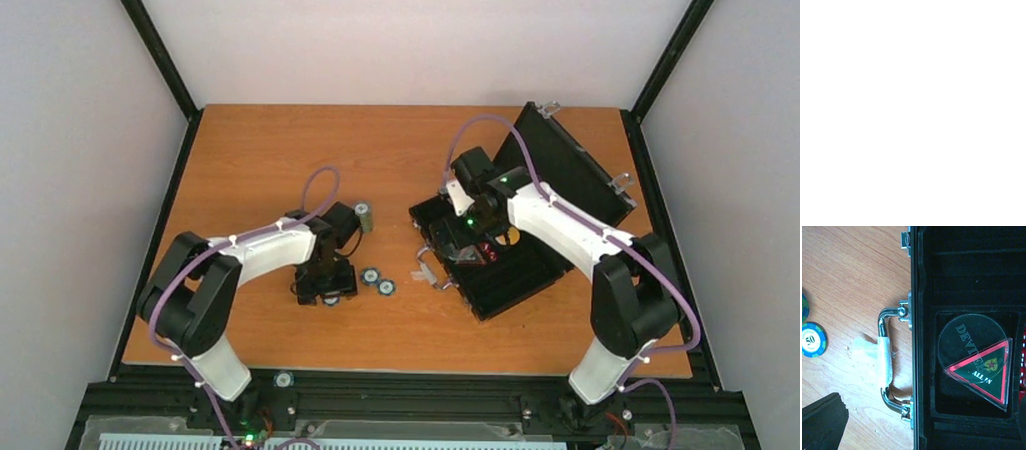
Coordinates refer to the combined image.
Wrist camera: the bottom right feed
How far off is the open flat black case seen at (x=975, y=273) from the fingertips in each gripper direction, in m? Right 0.038 m, up 0.054 m, forward 0.100 m.
